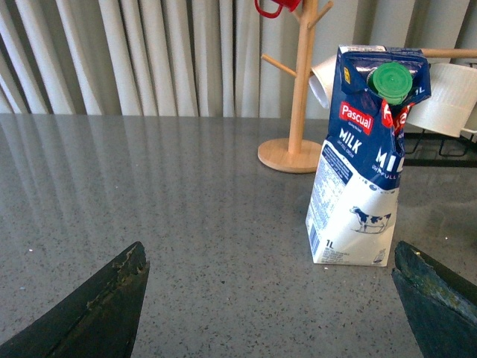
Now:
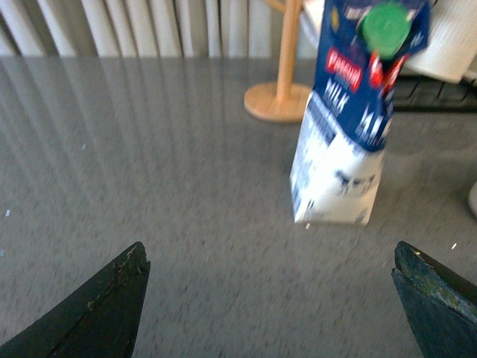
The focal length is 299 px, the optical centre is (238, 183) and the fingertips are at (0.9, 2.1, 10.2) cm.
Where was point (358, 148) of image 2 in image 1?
[373, 187]
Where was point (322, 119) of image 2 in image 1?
[337, 162]
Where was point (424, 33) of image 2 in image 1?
[424, 88]
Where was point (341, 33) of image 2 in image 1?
[353, 86]
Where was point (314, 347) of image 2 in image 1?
out of view
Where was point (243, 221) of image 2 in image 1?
[262, 261]
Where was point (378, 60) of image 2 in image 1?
[387, 107]
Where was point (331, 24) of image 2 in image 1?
[343, 80]
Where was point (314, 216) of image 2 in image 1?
[333, 256]
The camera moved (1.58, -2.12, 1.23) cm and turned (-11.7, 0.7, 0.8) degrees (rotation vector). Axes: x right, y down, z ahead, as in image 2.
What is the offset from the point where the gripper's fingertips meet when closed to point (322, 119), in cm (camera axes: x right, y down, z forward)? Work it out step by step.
Match in image 1: (337, 162)
Lens distortion: small
With the camera's turn undone = (337, 162) rotated by (11.7, -0.7, -0.8) degrees = (336, 98)
Shift in y = 98 - 119 = -21 px
Pixels from centre = 98 - 183 = -85 px
Depth = (focal length * move down - pixels from centre * move ahead) / shift = (299 * (-2.12) - (-85) * 1.23) / (-21) = (-633.88 - (-104.55)) / (-21) = -529.33 / (-21) = 25.2 cm
Right of the camera = (x - centre x) * depth / focal length = (322 - 238) * 25.2 / 299 = 7.1 cm
Down from the camera = (y - centre y) * depth / focal length = (119 - 183) * 25.2 / 299 = -5.4 cm
From the fingertips = (right, down, depth) - fingertips = (7.1, -5.4, 25.2) - (0.9, 2.1, 10.2) = (6.2, -7.5, 15.0) cm
Between the fingers? no
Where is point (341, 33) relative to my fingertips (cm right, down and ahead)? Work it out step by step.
Match in image 1: (353, 86)
Lens distortion: small
With the camera's turn undone = (353, 86) rotated by (11.7, -0.7, -0.8) degrees = (358, 12)
Shift in y = 12 - 33 = -21 px
Pixels from centre = 12 - 183 = -171 px
Depth = (focal length * move down - pixels from centre * move ahead) / shift = (299 * (-2.12) - (-171) * 1.23) / (-21) = (-633.88 - (-210.33)) / (-21) = -423.55 / (-21) = 20.2 cm
Right of the camera ~ 7.1 cm
Down from the camera ~ -10.2 cm
From the fingertips = (right, down, depth) - fingertips = (7.1, -10.2, 20.2) - (0.9, 2.1, 10.2) = (6.2, -12.3, 10.0) cm
Between the fingers? no
